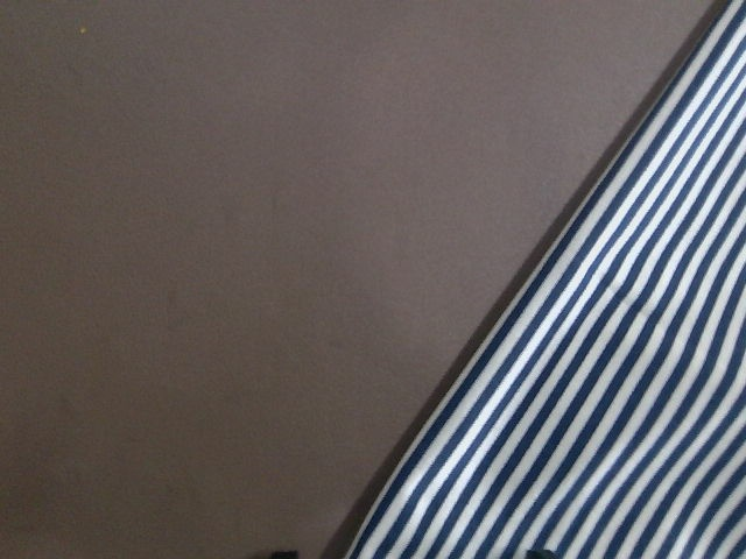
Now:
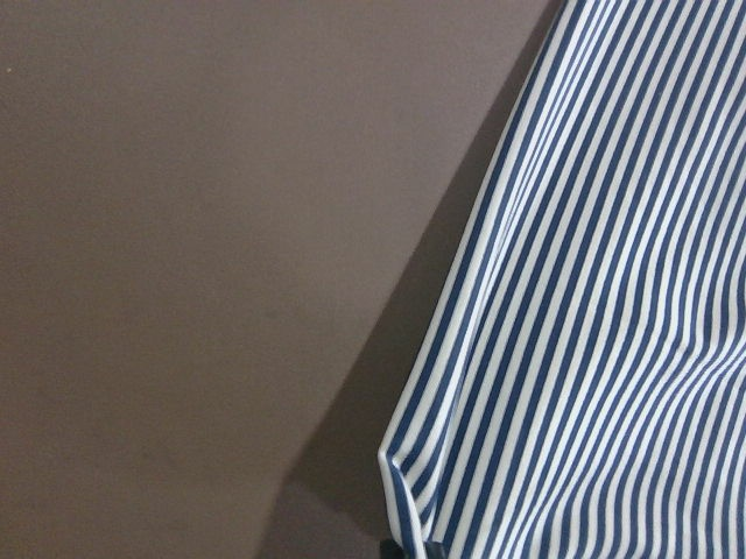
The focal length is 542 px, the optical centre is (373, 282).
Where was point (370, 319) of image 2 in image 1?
[448, 364]
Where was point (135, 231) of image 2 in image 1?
[195, 226]
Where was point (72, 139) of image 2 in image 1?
[140, 114]
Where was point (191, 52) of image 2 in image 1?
[285, 33]
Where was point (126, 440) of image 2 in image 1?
[149, 468]
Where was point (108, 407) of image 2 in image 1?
[135, 425]
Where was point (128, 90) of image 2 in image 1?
[210, 66]
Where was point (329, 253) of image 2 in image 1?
[410, 279]
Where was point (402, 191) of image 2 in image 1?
[505, 218]
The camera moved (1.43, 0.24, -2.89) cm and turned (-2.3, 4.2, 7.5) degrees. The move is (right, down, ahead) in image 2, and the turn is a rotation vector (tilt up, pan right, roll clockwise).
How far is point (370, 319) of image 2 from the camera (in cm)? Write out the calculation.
In image 1: (448, 364)
Lens distortion: small
Corrected for the turn = (448, 364) rotated by (2.3, -4.2, -7.5) degrees = (416, 334)
Shift in x = 416 - 370 = 46 px
Pixels from centre = 416 - 373 = 43 px
Depth = (focal length × move right - pixels from centre × move ahead) / shift = (542 × 1.43 - 43 × (-2.89)) / 46 = (775.06 - (-124.27)) / 46 = 899.33 / 46 = 19.6 cm
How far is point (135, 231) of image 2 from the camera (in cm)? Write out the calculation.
In image 1: (195, 226)
Lens distortion: small
Corrected for the turn = (195, 226) rotated by (2.3, -4.2, -7.5) degrees = (142, 229)
Shift in x = 142 - 135 = 7 px, too small to triangulate
Depth ≈ 18.1 cm
